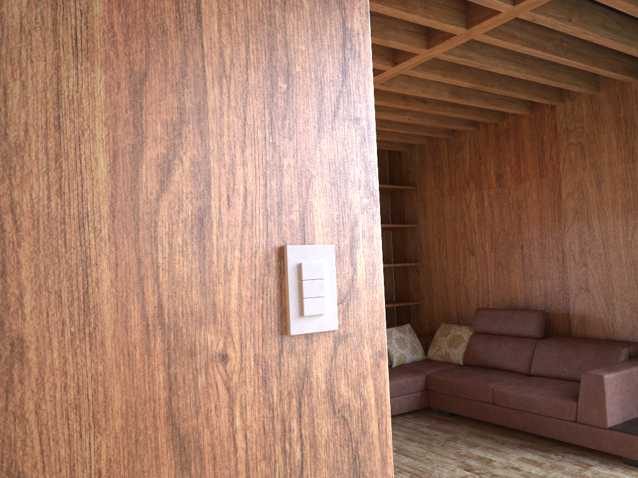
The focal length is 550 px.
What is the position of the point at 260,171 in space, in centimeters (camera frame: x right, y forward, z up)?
(-9, 76, 10)

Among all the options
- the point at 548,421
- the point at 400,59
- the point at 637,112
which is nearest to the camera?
the point at 400,59

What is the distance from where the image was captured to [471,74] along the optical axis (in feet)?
11.8

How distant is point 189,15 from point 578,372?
3653 mm

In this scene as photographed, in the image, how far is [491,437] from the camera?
11.7ft

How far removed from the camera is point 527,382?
3699 mm

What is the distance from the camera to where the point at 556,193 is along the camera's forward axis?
420 centimetres

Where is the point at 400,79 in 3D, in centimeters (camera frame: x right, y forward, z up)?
(48, 362, 107)

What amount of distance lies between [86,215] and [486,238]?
444 centimetres

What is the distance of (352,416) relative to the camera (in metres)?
0.82

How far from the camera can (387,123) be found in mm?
4640

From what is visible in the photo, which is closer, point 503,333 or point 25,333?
point 25,333

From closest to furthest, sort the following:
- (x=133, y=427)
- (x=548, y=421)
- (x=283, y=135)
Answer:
1. (x=133, y=427)
2. (x=283, y=135)
3. (x=548, y=421)

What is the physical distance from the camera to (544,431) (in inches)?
134

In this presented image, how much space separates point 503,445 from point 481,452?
0.20 m

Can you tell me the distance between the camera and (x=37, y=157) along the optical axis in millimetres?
610

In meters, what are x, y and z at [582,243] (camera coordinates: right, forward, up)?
(1.86, 4.03, -0.01)

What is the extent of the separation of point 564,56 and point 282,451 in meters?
3.16

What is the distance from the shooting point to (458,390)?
398 centimetres

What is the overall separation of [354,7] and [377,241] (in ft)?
1.22

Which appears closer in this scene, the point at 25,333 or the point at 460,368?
the point at 25,333

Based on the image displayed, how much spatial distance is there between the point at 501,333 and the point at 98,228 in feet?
13.5

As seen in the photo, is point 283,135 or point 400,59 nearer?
point 283,135
